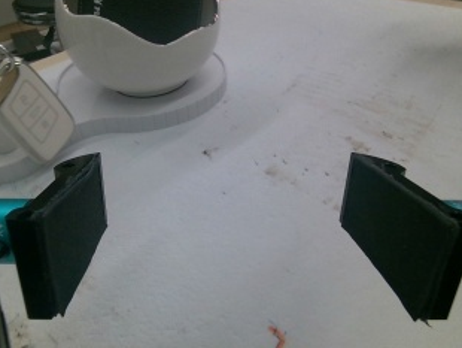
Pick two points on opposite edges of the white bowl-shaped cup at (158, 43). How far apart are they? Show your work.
Actual size ≈ 12.2 cm
Edge pixels: (63, 43), (215, 43)
Apparent size = 215 − 63 = 152 px
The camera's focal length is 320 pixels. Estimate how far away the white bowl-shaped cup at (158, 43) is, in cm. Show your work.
Depth = focal length × actual size ÷ apparent size = 320 × 12.2 ÷ 152 = 25.7 cm
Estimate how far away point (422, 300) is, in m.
0.073
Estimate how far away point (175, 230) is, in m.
0.199
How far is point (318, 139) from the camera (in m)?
0.261
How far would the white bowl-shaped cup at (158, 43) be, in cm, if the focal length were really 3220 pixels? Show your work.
Depth = focal length × actual size ÷ apparent size = 3220 × 12.2 ÷ 152 = 258.4 cm
